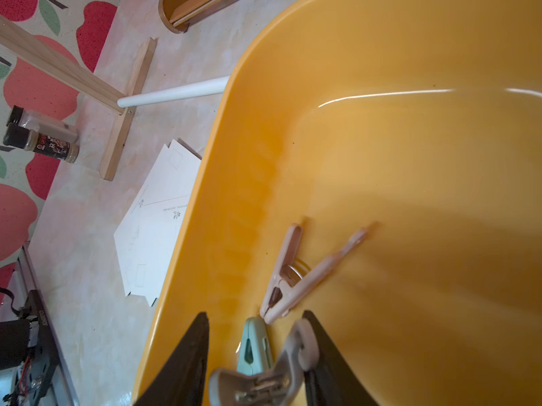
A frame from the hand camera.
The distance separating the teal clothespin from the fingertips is 5.5 cm.
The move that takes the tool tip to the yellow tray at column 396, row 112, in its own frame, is 8.2 cm to the right, 7.0 cm up and 7.6 cm forward.
